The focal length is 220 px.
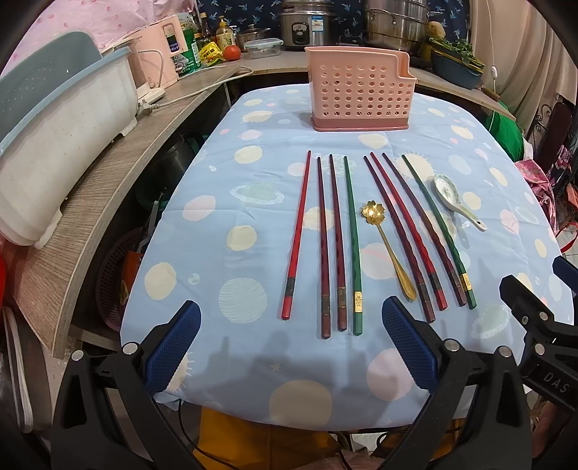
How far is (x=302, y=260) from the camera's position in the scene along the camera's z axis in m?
0.222

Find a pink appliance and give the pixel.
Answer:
(159, 54)

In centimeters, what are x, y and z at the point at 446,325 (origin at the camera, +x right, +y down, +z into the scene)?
(15.3, 8.8, 16.3)

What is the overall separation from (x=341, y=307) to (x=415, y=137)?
330mm

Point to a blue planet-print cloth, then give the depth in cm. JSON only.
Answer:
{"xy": [253, 203], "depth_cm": 27.2}

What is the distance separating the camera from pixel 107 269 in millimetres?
446

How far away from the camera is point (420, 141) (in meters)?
0.318

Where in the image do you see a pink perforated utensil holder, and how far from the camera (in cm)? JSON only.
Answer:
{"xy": [359, 93], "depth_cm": 29.2}

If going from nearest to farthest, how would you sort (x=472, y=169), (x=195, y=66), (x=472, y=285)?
(x=472, y=285)
(x=472, y=169)
(x=195, y=66)

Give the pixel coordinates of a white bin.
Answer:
(61, 145)

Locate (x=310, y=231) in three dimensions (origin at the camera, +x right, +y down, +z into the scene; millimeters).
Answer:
(22, -3, 241)

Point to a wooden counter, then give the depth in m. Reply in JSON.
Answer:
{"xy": [108, 174], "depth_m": 0.252}

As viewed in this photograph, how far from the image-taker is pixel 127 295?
0.340 meters

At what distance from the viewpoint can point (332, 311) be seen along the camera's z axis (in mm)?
190

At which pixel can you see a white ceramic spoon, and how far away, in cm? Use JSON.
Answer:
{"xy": [456, 201], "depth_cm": 23.6}

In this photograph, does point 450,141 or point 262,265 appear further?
point 450,141

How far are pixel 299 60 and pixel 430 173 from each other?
0.620 m

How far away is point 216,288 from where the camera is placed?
213 millimetres

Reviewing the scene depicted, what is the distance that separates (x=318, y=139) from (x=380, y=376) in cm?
33.9

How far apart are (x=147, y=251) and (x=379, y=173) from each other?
33.1cm

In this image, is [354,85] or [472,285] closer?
[472,285]

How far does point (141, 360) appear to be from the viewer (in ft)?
0.190

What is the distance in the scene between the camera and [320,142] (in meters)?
0.333
